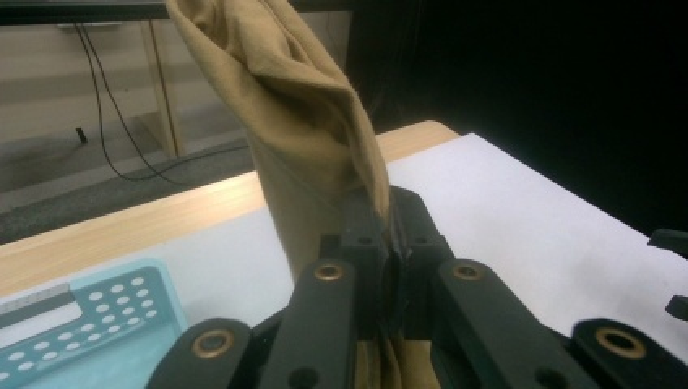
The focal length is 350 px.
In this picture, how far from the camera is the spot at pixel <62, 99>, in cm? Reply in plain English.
From the viewpoint of this photo, the spot at pixel <62, 99> is 115.4 cm away.
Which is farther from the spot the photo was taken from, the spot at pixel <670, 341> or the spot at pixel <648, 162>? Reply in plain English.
When the spot at pixel <670, 341> and the spot at pixel <648, 162> are compared by camera distance, the farther is the spot at pixel <648, 162>.
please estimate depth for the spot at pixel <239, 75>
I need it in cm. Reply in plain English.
The photo places the spot at pixel <239, 75> at a depth of 10.4 cm.
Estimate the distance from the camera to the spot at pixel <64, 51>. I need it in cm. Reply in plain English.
The camera sees the spot at pixel <64, 51> at a depth of 109.0 cm.
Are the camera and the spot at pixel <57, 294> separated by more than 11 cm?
Yep.
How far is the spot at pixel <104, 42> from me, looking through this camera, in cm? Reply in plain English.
The camera is separated from the spot at pixel <104, 42> by 115.3 cm.
